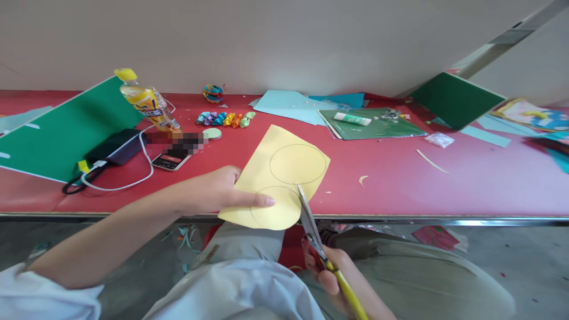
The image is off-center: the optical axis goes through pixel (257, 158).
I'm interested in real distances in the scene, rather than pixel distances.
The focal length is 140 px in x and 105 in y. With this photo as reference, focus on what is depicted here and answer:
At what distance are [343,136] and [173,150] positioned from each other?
549 millimetres

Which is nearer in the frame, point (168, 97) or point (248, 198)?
point (248, 198)

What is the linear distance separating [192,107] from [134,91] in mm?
264

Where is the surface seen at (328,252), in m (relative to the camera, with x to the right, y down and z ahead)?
(0.100, 0.174, 0.197)

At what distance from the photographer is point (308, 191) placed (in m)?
0.168

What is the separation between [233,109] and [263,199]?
1.685ft

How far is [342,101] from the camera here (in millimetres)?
584

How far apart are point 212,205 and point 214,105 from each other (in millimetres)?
573

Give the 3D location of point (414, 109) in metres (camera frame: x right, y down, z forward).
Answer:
(0.654, -0.271, 0.584)

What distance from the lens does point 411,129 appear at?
1.574 feet

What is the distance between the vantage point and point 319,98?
24.35 inches

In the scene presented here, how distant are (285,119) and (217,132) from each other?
25.2 centimetres

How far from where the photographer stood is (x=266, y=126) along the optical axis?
49.6cm

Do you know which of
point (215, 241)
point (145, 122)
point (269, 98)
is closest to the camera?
point (215, 241)

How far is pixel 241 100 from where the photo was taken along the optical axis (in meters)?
0.601

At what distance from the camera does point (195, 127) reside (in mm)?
470

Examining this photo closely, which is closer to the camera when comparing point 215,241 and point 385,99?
point 215,241

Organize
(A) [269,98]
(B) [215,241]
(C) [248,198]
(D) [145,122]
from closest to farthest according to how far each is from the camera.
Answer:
(C) [248,198]
(B) [215,241]
(D) [145,122]
(A) [269,98]

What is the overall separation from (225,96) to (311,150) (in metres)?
0.612

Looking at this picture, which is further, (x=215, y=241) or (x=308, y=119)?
(x=308, y=119)

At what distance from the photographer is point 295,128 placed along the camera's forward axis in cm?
47.6

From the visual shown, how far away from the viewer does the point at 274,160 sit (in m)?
0.162

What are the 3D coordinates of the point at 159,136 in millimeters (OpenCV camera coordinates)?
(-350, -105, 505)
